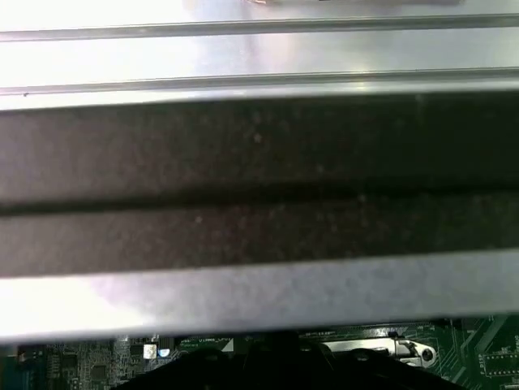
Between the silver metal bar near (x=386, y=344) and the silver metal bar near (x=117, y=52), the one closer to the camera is the silver metal bar near (x=386, y=344).
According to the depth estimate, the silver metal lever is 164 mm from the camera.
